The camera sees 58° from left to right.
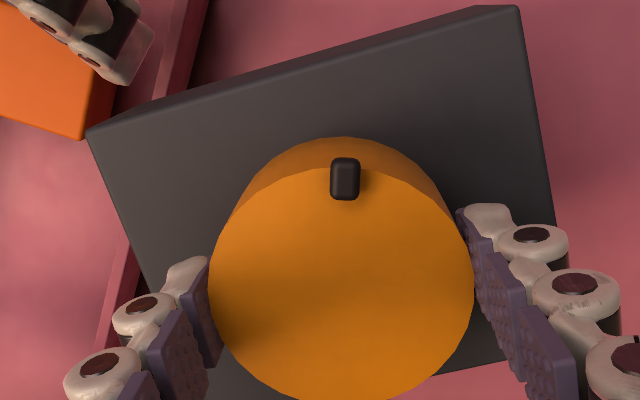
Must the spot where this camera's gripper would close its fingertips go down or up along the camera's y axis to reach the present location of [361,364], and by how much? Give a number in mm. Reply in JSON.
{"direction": "down", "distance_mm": 19}

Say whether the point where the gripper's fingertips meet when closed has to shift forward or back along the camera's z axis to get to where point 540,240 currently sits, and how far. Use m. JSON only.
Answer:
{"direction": "back", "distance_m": 0.022}

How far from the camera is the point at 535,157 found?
16.7cm

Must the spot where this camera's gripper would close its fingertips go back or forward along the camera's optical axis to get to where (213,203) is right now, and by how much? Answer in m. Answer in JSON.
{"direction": "forward", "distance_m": 0.028}

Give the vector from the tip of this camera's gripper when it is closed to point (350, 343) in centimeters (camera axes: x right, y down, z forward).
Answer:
(0.3, 1.3, 0.4)

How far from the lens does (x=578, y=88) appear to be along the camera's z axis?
0.877 feet

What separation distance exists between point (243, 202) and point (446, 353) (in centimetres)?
6.6

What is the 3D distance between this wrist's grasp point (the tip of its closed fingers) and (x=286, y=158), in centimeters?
4.0

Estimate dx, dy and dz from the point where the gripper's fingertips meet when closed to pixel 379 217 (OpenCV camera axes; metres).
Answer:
(0.009, -0.020, -0.008)

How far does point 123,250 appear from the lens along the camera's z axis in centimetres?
26.4

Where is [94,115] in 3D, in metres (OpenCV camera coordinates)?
(-0.101, -0.038, 0.257)

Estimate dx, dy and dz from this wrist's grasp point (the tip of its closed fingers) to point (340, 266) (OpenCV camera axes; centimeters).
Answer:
(0.0, -0.8, -0.3)

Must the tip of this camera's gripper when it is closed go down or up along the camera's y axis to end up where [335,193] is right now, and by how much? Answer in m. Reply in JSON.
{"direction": "up", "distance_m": 0.026}

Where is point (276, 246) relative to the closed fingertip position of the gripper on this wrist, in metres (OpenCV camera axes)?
(-0.016, -0.013, -0.004)

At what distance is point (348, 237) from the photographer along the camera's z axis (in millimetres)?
142

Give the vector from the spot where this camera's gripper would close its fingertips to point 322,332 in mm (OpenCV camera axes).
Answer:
(-5, 10, 3)

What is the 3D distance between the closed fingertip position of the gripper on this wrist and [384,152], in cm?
4.1

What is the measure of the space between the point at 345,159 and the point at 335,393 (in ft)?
0.220

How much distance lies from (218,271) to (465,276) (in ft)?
0.204

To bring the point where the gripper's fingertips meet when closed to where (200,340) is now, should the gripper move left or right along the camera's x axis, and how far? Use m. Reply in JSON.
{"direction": "left", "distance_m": 0.035}
